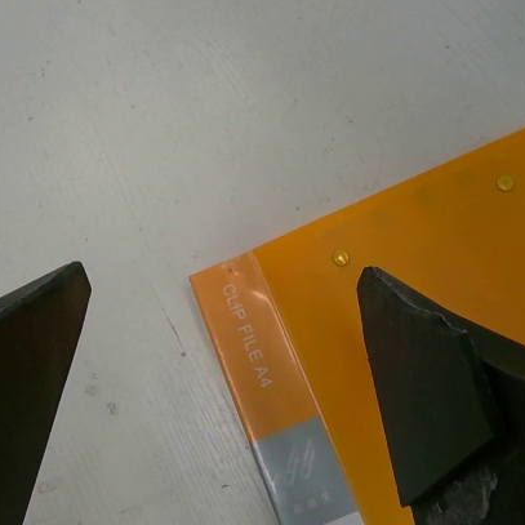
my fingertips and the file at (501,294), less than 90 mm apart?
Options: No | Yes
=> No
